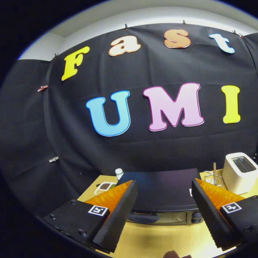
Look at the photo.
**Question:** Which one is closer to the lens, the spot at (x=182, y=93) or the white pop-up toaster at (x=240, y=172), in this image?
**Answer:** white pop-up toaster at (x=240, y=172)

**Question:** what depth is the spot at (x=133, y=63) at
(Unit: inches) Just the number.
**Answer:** 28.9

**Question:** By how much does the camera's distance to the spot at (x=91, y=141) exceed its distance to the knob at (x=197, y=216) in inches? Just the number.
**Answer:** 28.2

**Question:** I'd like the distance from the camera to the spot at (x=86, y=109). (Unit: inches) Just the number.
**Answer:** 36.3

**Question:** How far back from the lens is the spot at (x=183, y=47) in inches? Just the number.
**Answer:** 23.0

